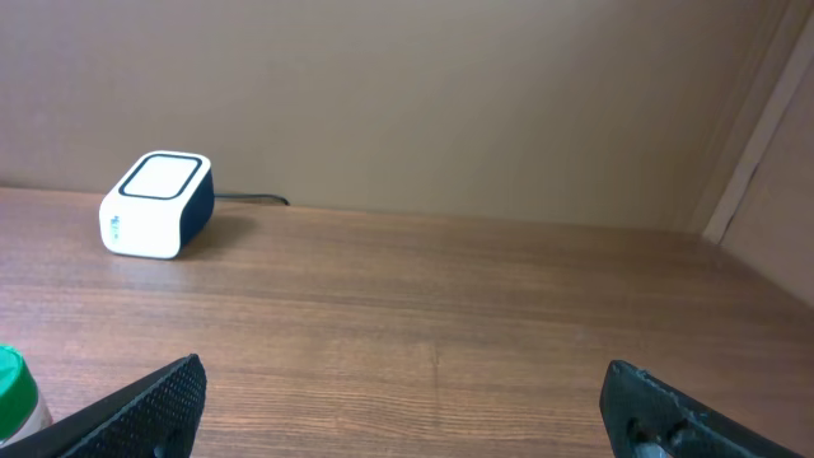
From the fingertips, the distance to the jar comes to 226 millimetres.
